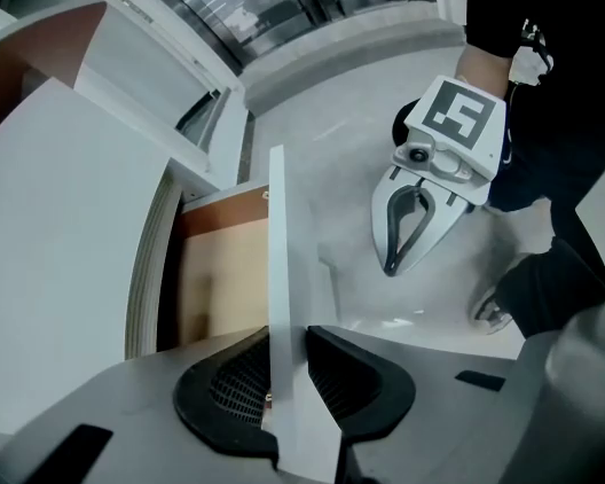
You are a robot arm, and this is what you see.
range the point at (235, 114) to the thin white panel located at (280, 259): 134.1 centimetres
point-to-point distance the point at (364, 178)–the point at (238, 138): 83.4 centimetres
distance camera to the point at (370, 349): 7.0 centimetres
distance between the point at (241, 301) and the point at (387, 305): 48.2 centimetres
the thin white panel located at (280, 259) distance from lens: 10.1 centimetres
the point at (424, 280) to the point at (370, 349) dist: 51.2 centimetres
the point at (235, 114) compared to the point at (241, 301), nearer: the point at (241, 301)
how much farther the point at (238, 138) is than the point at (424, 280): 51.4 centimetres
